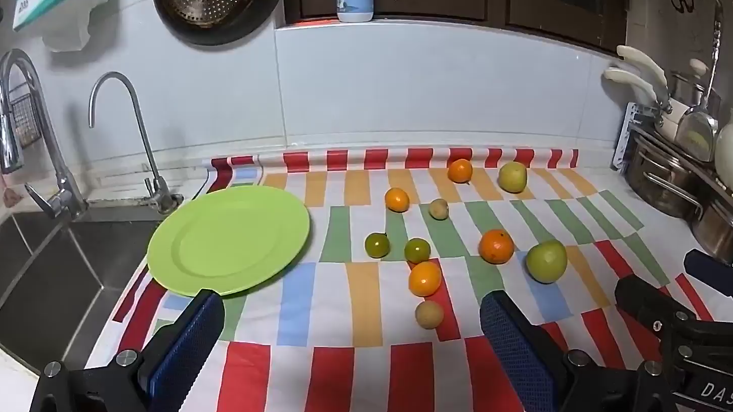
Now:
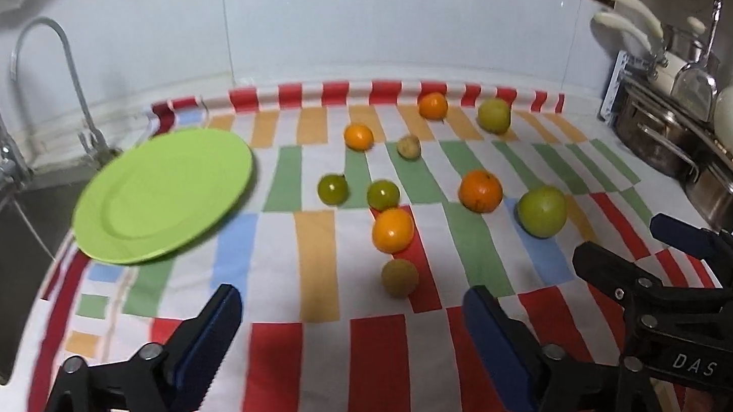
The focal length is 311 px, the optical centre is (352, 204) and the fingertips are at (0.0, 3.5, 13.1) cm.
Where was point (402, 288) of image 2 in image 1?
[431, 322]
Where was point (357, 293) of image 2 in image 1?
[396, 326]
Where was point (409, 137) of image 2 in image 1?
[439, 200]
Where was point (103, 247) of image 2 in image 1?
[177, 281]
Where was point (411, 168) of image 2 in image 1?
[440, 226]
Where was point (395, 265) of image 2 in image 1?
[426, 305]
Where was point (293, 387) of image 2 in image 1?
[345, 395]
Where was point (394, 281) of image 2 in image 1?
[425, 317]
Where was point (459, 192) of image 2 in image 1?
[479, 247]
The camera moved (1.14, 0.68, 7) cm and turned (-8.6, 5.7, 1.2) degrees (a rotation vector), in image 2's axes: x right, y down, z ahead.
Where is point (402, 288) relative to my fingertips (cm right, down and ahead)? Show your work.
Match in image 1: (431, 322)
Lens distortion: too large to triangulate
Depth ≈ 20.7 cm
Right of the camera ≈ 3.5 cm
Down from the camera ≈ 5.8 cm
Offset = (right, down, depth) − fingertips = (3.5, 5.8, 20.7) − (0.0, 3.5, 13.1) = (3.5, 2.3, 7.6) cm
Between the fingers? no
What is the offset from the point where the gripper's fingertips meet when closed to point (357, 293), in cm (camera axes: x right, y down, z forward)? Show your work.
Match in image 1: (396, 326)
Lens distortion: too large to triangulate
Depth ≈ 21.7 cm
Right of the camera ≈ 0.4 cm
Down from the camera ≈ 6.4 cm
Offset = (right, down, depth) − fingertips = (0.4, 6.4, 21.7) − (0.0, 3.5, 13.1) = (0.4, 2.9, 8.6) cm
Between the fingers? no
